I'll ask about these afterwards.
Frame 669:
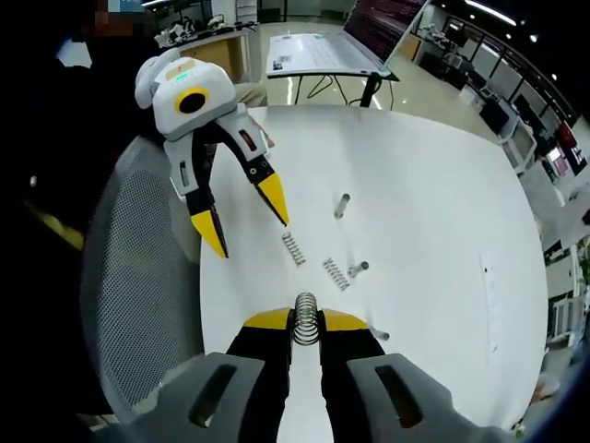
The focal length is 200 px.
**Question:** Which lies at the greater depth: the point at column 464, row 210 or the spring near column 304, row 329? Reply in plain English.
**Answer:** It would be the point at column 464, row 210.

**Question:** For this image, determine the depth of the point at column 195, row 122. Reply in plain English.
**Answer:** It's 139 mm away.

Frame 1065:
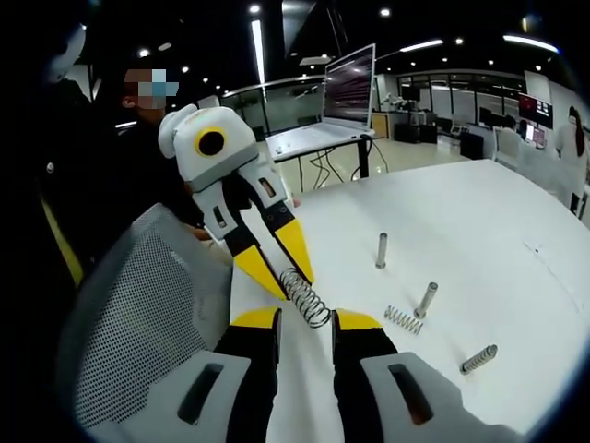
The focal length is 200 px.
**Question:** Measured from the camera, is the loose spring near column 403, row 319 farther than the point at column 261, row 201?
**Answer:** Yep.

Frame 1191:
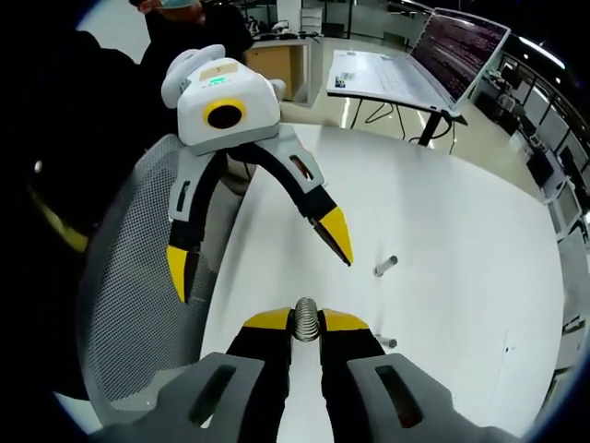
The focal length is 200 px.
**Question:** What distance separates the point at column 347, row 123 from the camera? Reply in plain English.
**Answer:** Maybe 1667 mm.

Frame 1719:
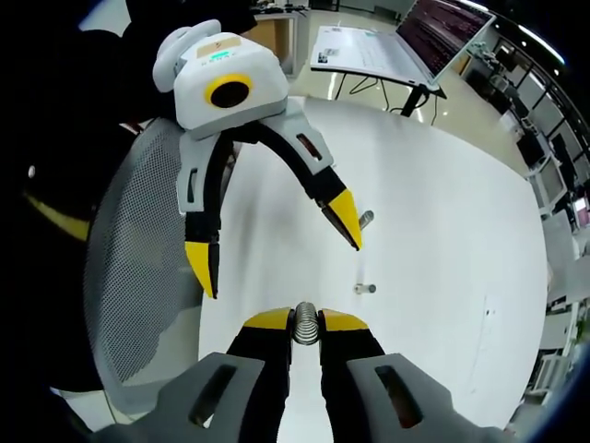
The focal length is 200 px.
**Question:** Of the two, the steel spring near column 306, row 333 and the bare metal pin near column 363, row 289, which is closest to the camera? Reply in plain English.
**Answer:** The steel spring, by the look of it.

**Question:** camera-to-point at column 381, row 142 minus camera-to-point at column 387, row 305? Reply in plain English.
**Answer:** About 102 mm.

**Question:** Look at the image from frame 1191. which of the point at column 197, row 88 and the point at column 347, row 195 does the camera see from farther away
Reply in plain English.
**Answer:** The point at column 347, row 195 is the farther one.

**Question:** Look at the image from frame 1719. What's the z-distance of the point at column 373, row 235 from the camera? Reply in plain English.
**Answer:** The depth is 307 mm.

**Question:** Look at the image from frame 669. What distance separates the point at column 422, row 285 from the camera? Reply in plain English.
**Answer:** I'd say 283 mm.

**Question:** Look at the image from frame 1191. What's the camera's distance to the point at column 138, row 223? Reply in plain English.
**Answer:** Around 179 mm.

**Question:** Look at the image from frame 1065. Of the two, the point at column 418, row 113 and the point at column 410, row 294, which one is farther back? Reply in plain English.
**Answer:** Farther: the point at column 418, row 113

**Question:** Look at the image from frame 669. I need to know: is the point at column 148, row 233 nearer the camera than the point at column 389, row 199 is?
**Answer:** Yep.

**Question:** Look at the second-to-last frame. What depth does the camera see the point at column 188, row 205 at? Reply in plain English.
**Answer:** Maybe 138 mm.

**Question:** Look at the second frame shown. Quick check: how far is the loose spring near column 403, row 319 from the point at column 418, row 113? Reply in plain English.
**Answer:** ~5365 mm

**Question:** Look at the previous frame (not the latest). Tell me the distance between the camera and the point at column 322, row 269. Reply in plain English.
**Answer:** Close to 271 mm.

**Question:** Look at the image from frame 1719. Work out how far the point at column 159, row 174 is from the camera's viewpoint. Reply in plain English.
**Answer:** That's 215 mm.

